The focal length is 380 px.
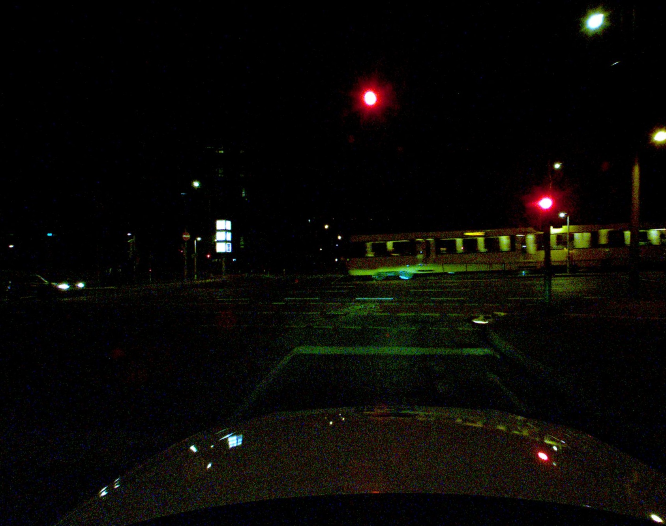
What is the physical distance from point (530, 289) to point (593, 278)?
6413 mm

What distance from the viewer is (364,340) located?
7505 millimetres

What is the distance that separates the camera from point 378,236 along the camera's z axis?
28.2m

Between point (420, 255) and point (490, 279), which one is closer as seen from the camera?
point (490, 279)

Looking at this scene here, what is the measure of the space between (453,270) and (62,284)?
24510 mm

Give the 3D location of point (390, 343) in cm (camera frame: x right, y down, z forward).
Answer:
(108, 148, 702)

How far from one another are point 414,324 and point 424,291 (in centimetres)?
922

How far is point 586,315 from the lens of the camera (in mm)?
9159

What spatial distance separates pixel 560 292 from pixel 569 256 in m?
11.0

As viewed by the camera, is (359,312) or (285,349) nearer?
(285,349)

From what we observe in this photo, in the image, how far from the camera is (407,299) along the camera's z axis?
1505 centimetres

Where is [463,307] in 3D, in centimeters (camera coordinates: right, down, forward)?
(428, 144, 1214)

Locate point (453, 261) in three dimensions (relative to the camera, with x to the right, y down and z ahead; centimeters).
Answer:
(878, -15, 2706)

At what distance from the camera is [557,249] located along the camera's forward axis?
25465mm

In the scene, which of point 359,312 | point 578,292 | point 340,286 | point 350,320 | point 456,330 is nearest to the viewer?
point 456,330

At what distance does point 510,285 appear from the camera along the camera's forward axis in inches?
772

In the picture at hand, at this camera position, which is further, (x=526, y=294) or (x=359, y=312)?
(x=526, y=294)

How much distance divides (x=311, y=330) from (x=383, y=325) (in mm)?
1700

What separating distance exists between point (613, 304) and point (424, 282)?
13360 millimetres

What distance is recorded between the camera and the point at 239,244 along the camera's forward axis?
64403mm

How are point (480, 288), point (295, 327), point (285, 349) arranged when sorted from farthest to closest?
1. point (480, 288)
2. point (295, 327)
3. point (285, 349)

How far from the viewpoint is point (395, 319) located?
9983 mm

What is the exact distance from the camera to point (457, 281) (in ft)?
75.1
